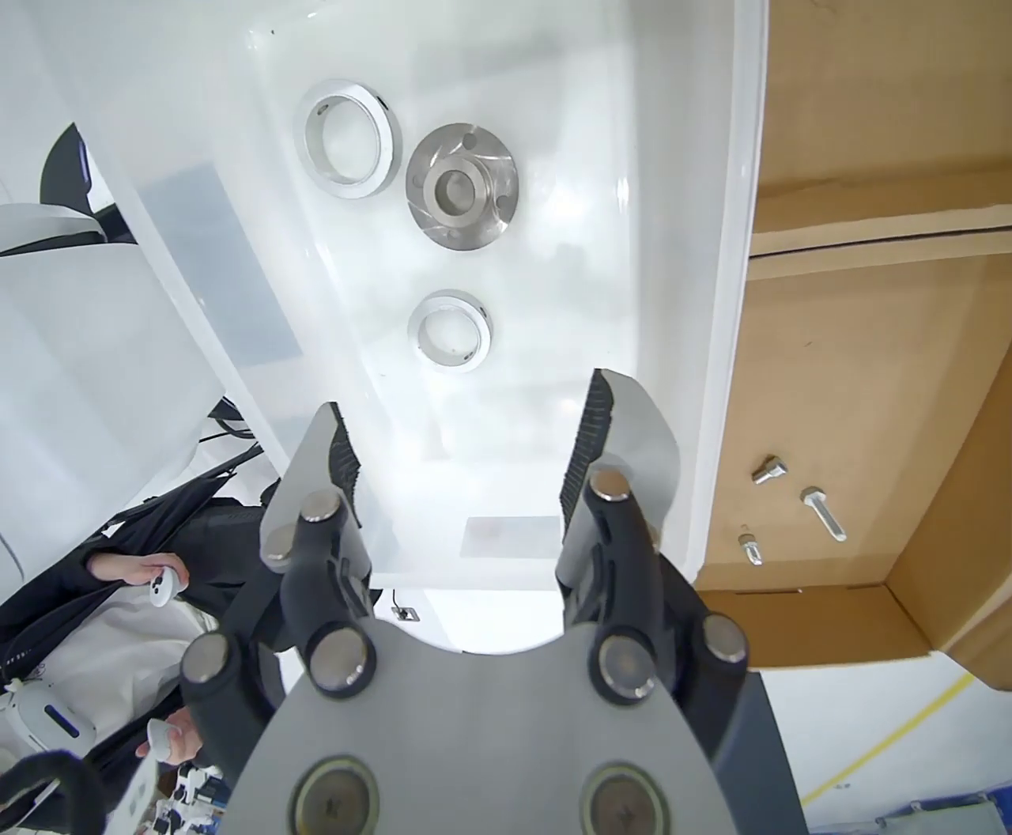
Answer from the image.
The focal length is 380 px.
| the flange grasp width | 0.055 m. |
